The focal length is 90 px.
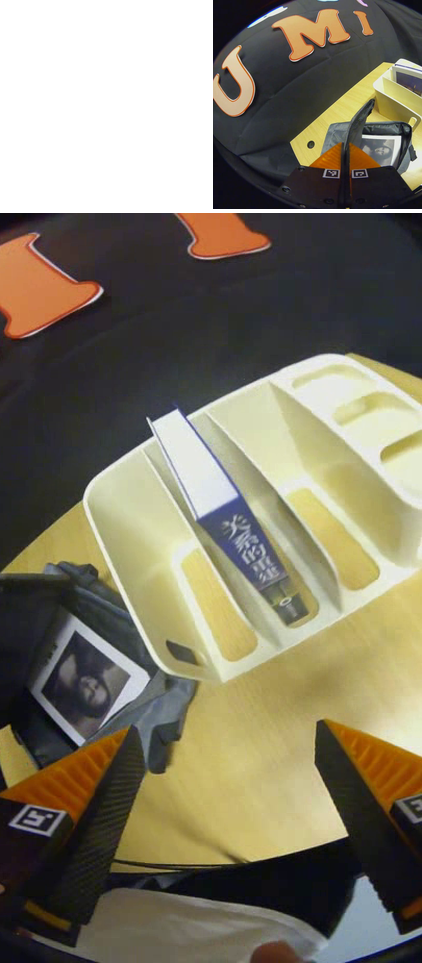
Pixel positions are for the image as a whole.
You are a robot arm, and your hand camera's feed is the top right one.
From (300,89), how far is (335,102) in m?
0.288

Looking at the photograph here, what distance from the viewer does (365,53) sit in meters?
0.531

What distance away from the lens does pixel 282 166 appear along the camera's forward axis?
1.871 ft

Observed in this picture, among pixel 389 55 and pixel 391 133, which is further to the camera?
pixel 389 55

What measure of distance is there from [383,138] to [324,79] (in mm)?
450

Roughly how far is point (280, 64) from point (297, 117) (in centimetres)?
34.5

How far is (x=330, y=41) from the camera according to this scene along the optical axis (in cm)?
38.2

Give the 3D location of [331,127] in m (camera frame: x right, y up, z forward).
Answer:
(0.075, -0.146, 0.489)

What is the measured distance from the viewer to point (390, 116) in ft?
1.088

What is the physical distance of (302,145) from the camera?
21.58 inches

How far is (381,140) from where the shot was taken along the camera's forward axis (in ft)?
0.911

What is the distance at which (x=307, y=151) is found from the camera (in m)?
0.497

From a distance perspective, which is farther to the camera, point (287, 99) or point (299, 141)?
point (299, 141)

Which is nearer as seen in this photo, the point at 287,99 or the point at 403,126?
the point at 403,126

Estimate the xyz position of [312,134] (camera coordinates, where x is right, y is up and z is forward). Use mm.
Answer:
(-36, -211, 563)

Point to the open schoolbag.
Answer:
(405, 136)

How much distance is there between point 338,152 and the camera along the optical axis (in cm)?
10.3

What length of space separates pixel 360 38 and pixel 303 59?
0.440 metres
